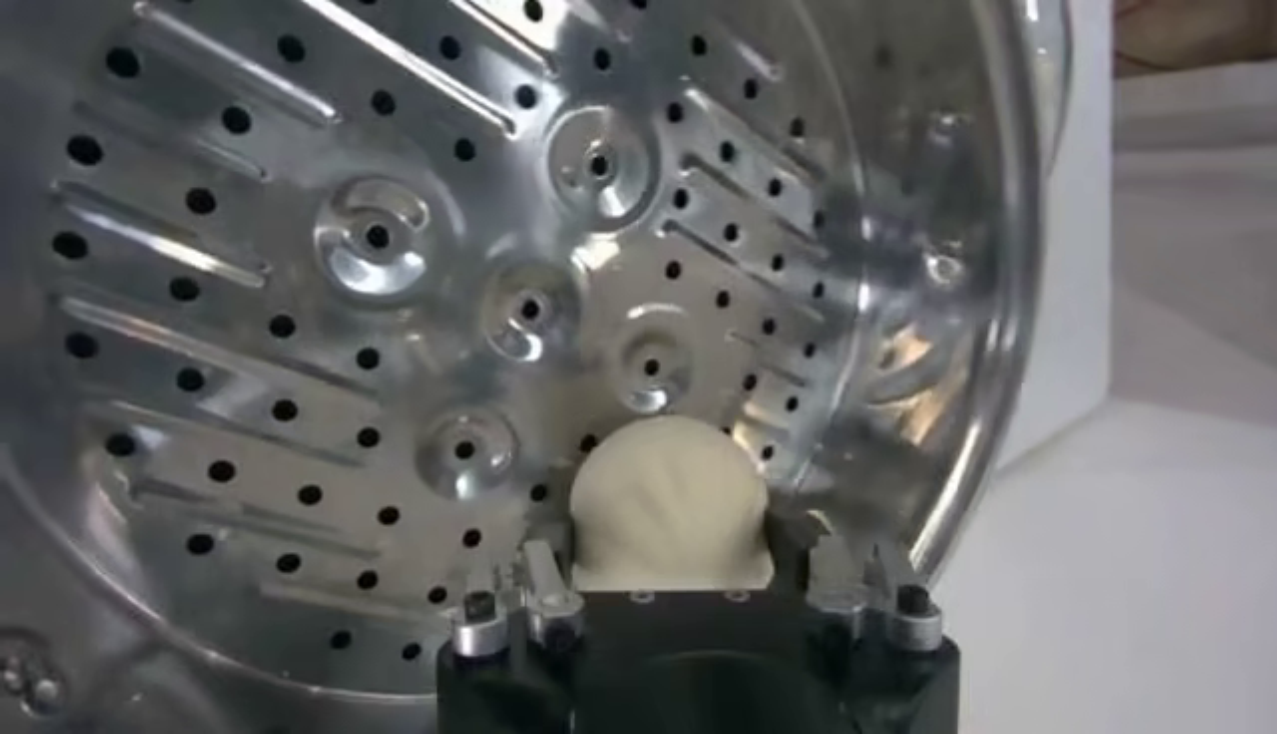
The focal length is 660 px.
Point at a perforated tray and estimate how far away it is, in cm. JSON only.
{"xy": [402, 300], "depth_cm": 19.8}
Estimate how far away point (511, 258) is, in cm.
20.8
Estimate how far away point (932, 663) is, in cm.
14.6
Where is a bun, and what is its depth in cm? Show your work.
Pixel: (665, 509)
Endpoints: (569, 503), (767, 503)
Size in the image = 767 - 569 = 198 px
Physical size ≈ 6.9 cm
Depth = focal length · physical size / size in the image = 660 · 6.9 / 198 = 23.0 cm
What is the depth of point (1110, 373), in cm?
64.3
